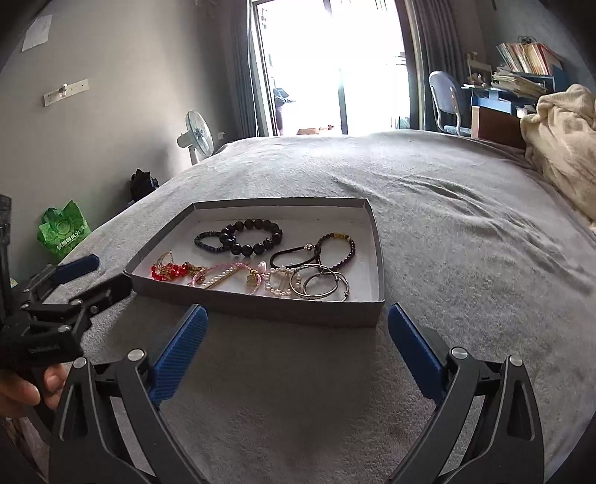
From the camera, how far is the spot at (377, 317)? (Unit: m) 0.176 m
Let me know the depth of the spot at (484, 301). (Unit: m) 0.173 m
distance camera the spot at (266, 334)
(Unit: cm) 19.2 cm
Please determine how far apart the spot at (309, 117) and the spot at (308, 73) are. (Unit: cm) 60.3 cm
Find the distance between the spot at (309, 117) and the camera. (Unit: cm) 264.6 cm
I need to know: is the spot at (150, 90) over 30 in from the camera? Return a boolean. True
